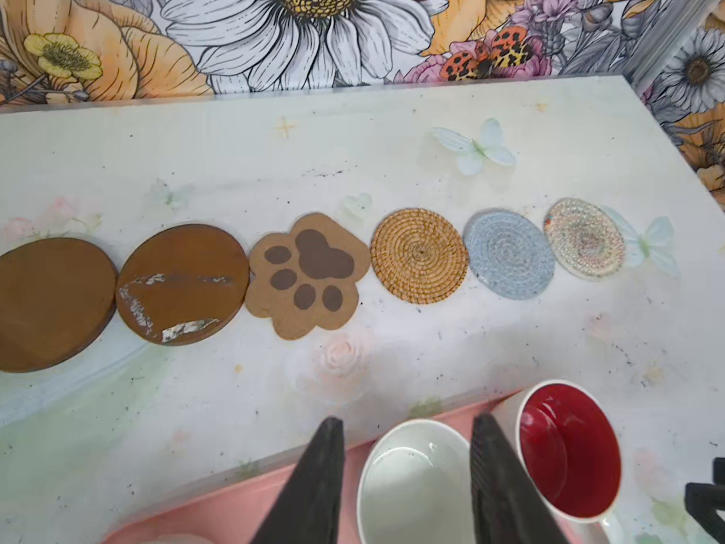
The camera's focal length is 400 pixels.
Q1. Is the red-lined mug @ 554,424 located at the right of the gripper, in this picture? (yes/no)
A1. yes

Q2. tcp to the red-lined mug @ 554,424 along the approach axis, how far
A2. 17 cm

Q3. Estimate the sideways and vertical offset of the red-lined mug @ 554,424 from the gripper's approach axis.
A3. 13 cm right, 22 cm down

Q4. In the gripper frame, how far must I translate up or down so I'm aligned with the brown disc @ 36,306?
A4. 12 cm down

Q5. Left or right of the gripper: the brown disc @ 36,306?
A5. left

